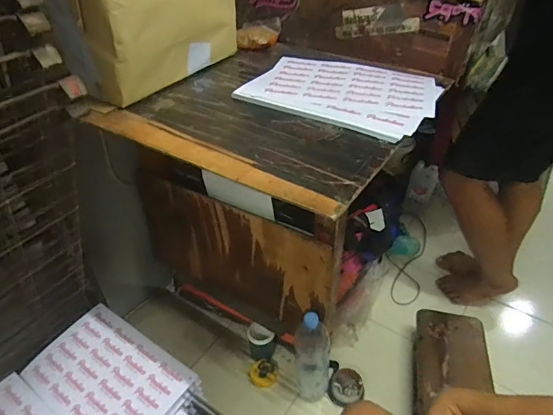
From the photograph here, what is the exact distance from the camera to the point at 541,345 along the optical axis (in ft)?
4.17

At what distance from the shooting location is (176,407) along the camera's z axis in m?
0.81

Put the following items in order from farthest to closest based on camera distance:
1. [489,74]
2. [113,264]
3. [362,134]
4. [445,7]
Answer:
[489,74]
[113,264]
[445,7]
[362,134]

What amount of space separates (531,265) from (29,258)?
1629 millimetres

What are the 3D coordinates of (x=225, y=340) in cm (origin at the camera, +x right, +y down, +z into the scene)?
(-15.7, 41.5, 125.8)

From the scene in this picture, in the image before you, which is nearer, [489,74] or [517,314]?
[517,314]

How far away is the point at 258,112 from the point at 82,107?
34.4cm

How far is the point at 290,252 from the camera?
35.99 inches

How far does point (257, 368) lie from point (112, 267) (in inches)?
20.19

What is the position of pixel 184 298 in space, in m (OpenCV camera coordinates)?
(-0.300, 0.299, 1.330)

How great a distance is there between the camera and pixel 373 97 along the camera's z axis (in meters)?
0.75

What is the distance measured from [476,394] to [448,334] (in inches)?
28.82

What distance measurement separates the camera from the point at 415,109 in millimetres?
713

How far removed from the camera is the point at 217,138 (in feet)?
2.22

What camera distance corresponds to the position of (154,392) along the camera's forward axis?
2.634ft

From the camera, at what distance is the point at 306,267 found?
2.997 feet

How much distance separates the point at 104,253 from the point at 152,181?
285 millimetres

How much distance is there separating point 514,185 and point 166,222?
99.2 cm

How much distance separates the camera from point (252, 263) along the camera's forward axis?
1045mm

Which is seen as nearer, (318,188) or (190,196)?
(318,188)

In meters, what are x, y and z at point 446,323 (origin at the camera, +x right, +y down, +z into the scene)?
(0.484, 0.334, 1.166)

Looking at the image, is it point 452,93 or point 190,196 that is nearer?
point 190,196

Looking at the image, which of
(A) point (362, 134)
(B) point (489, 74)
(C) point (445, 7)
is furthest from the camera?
(B) point (489, 74)
